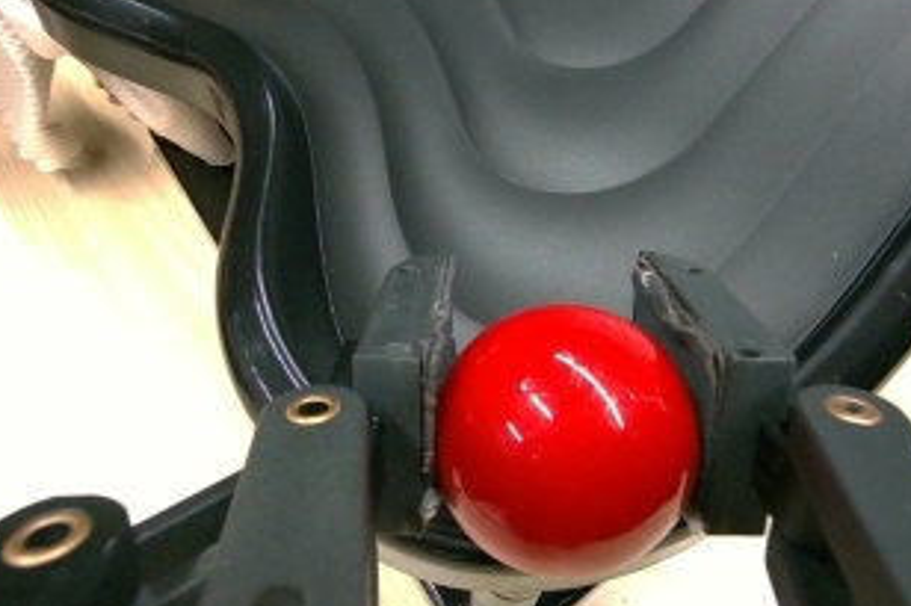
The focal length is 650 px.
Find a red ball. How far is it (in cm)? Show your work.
Position in the image: (569, 430)
Edges: (550, 576), (584, 309)
Span in pixels = sqrt((584 - 550)^2 + (576 - 309)^2) = 269 px
Actual span ≈ 3.2 cm
Depth = focal length * actual span / span in pixels = 650 * 3.2 / 269 = 7.7 cm
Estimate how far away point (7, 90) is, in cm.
25.9
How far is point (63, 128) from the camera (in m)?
0.278
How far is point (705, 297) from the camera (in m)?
0.088
